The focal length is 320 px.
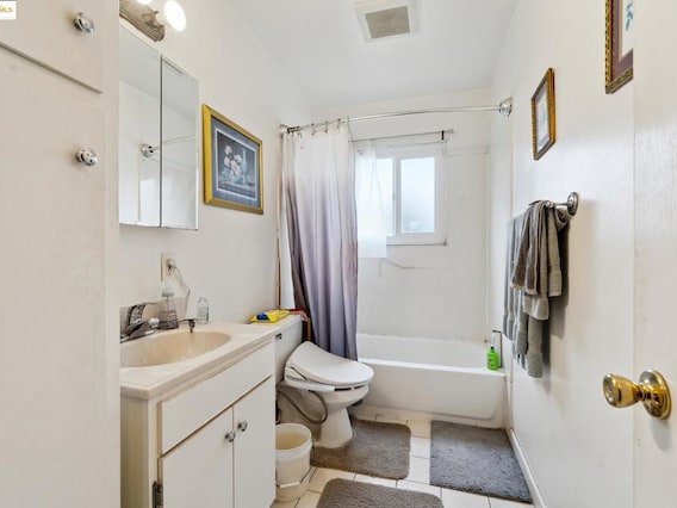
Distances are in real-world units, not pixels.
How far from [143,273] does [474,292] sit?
2435 millimetres

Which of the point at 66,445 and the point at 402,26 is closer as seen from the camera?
the point at 66,445

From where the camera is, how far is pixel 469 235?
108 inches

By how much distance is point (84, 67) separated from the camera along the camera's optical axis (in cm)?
57

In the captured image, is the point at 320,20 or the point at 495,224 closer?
the point at 320,20

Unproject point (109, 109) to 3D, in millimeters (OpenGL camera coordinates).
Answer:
(-447, 282, -633)

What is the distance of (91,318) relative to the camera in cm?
60

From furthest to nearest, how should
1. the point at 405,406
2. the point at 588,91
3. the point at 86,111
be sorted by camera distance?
the point at 405,406
the point at 588,91
the point at 86,111

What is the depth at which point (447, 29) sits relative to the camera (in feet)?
6.32

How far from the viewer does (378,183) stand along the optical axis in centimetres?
259

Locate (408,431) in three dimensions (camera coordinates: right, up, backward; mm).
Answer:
(450, -1139, -2086)

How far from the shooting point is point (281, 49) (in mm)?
2125

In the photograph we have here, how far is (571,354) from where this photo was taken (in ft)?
3.56

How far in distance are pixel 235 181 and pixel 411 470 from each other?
5.95ft

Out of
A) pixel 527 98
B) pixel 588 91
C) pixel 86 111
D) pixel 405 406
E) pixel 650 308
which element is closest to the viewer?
pixel 650 308

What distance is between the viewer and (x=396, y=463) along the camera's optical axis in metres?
1.77

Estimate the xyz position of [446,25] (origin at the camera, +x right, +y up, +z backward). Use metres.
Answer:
(0.63, 1.33, -1.89)

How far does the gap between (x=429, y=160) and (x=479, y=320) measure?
1.44 m

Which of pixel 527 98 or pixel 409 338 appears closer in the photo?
pixel 527 98

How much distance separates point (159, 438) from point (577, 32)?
169 cm

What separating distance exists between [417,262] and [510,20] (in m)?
1.76

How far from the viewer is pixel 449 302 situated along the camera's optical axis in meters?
2.80

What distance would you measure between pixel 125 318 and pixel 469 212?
2.52m
